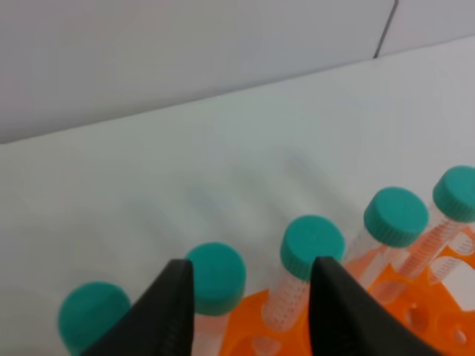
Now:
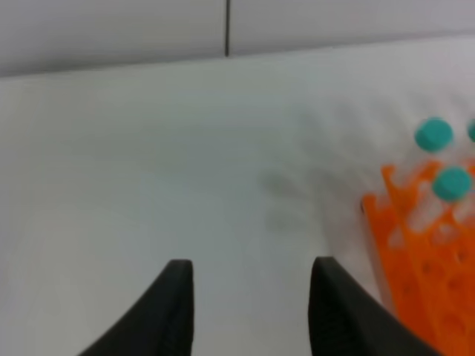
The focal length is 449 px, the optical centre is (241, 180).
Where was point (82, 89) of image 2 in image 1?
out of view
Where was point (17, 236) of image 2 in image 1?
out of view
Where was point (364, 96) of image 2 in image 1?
[104, 176]
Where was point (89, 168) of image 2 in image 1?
out of view
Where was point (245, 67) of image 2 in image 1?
out of view
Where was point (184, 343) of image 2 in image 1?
on the gripper
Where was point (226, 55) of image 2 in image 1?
out of view
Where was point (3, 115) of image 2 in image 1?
out of view
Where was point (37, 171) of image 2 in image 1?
out of view
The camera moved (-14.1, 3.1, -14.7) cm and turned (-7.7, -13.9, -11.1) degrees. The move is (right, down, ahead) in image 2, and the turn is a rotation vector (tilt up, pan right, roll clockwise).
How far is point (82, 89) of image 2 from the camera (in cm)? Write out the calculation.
Same point in image 1: out of view, so can't triangulate
Estimated depth ≈ 44.7 cm
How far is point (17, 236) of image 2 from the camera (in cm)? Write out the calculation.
Same point in image 1: out of view, so can't triangulate
Estimated depth ≈ 35.2 cm
